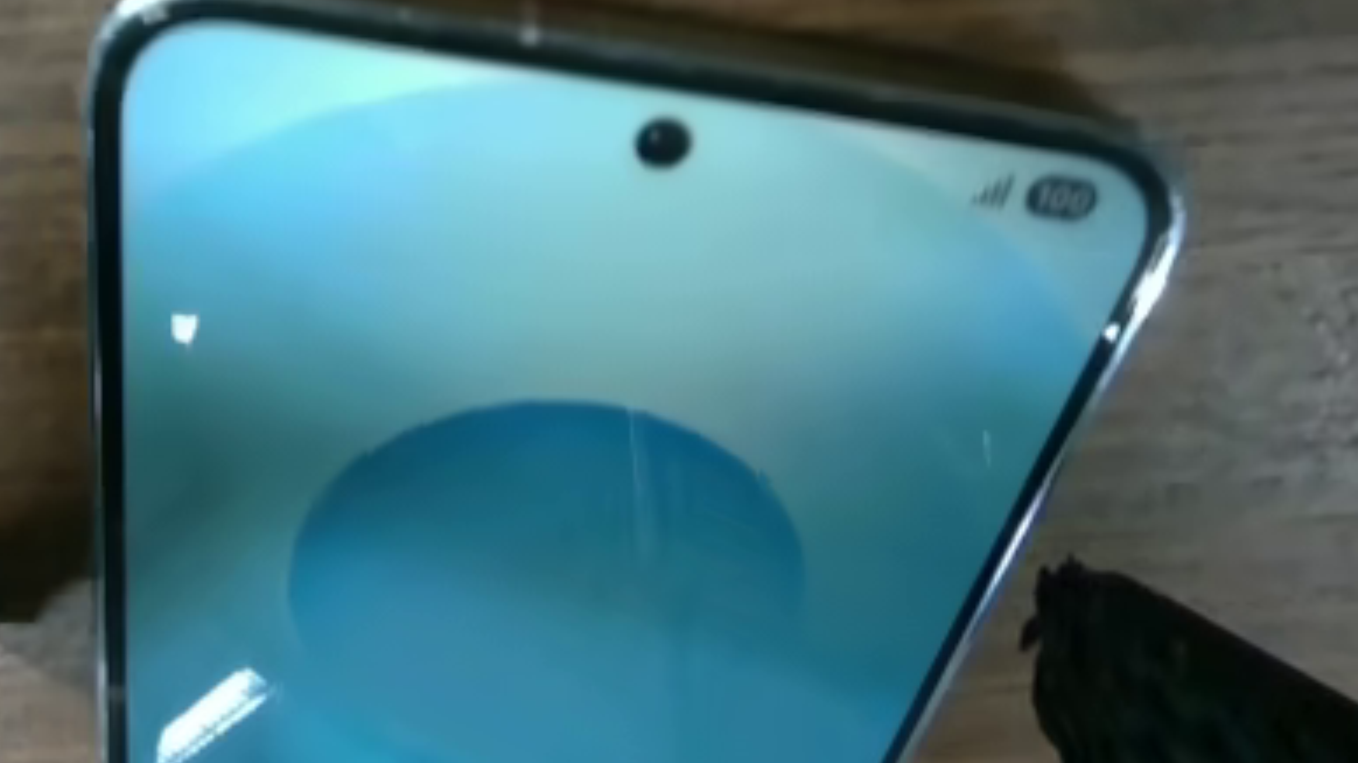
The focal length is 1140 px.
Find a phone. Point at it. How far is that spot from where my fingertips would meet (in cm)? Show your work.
Where the fingertips would meet: pixel (527, 622), depth: about 9.5 cm
Phone: pixel (610, 334), depth: about 7.9 cm
Ahead = object depth - fingertip depth = 7.9 - 9.5 = -1.6 cm
Right of the fingertips: about 0.6 cm
Down from the fingertips: about -2.6 cm
Distance = sqrt(ahead^2 + right^2 + down^2) = sqrt((-1.6)^2 + 0.6^2 + (-2.6)^2) = 3.1 cm
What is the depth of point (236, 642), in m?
0.09
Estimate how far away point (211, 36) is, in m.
0.07
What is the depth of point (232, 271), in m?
0.08
